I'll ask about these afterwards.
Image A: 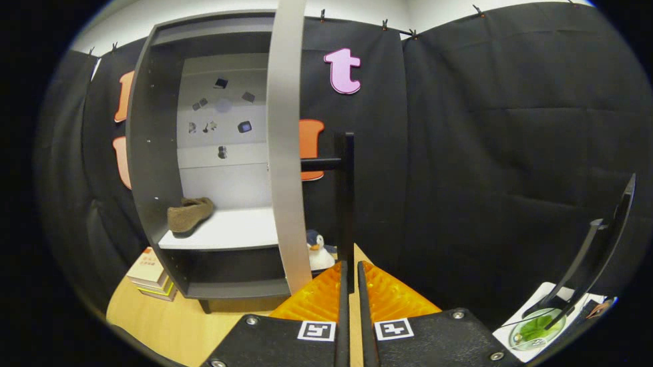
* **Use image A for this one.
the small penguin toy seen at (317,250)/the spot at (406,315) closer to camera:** The spot at (406,315).
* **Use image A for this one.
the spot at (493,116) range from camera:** 61.6 centimetres.
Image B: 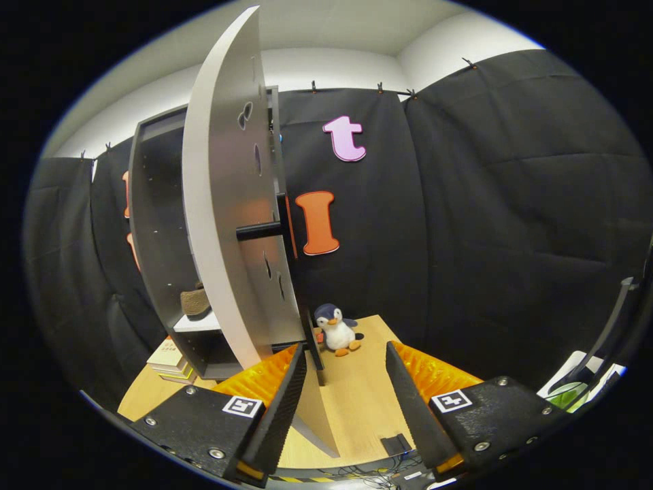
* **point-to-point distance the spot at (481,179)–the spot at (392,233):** 49.0 centimetres.
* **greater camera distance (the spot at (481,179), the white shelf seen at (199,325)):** The spot at (481,179).
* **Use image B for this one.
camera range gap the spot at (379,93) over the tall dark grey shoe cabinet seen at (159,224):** 43.1 centimetres.
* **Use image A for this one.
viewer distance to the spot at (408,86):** 99.4 centimetres.
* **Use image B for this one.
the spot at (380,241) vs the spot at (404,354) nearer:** The spot at (404,354).
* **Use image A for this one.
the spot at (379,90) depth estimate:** 95.7 centimetres.
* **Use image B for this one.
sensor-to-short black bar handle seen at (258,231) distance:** 12.1 centimetres.
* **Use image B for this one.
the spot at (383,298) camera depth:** 101.2 centimetres.
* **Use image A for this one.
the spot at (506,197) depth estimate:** 60.5 centimetres.
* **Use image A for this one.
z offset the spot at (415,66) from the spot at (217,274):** 38.1 centimetres.
